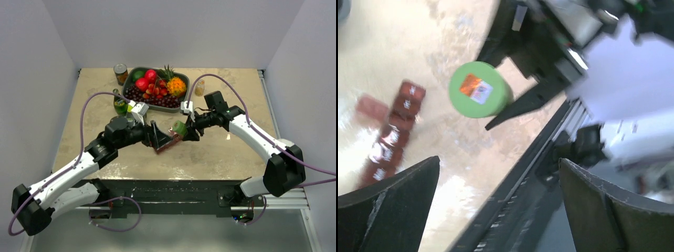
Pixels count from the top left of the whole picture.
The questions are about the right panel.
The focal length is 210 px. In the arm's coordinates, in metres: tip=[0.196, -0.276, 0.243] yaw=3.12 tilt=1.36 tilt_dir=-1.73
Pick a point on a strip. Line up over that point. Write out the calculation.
Strip: pixel (393, 136)
Spot straight below the gripper: (421, 200)
Gap right in the image ≈ -0.062 m
Gap up in the image ≈ 0.080 m
Image right, in the arm's axes = (cos(yaw), sin(yaw)) = (cos(3.12), sin(3.12)) = (-1.000, 0.022)
Image up, in the arm's axes = (-sin(yaw), cos(yaw)) = (-0.022, -1.000)
Move = gap right * image right + gap up * image up = -0.062 * (-1.000, 0.022) + 0.080 * (-0.022, -1.000) = (0.060, -0.081) m
Goal = tip + move = (0.196, -0.276) + (0.060, -0.081) = (0.256, -0.357) m
Distance to move = sqrt(0.060^2 + (-0.081)^2) = 0.101 m
Lined up already (within 0.02 m)? 0.101 >= 0.02, so no
